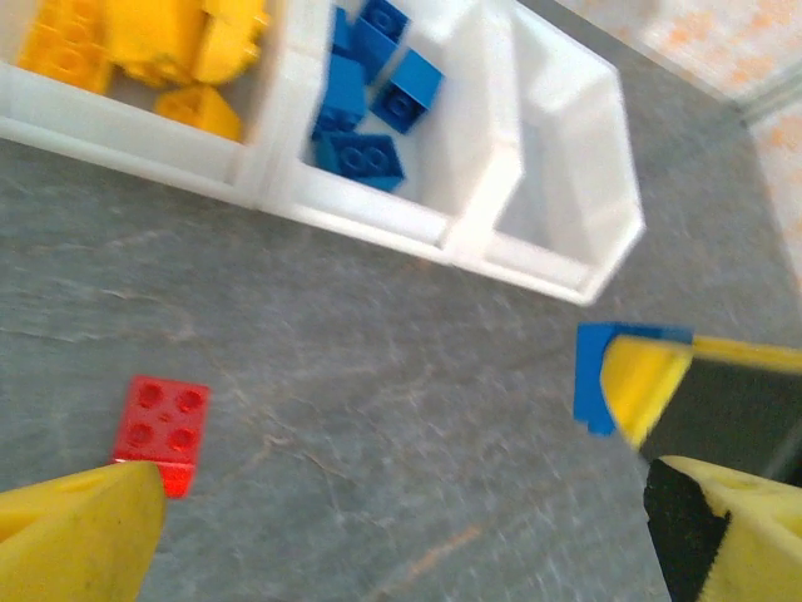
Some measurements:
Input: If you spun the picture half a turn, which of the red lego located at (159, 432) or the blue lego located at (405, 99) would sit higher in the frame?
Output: the red lego
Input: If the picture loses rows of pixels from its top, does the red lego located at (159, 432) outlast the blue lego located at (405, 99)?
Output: yes
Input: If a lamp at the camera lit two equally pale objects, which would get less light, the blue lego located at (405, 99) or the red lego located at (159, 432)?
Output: the blue lego
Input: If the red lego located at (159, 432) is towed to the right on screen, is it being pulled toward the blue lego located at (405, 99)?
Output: yes
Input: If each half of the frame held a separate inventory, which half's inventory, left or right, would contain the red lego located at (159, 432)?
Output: left
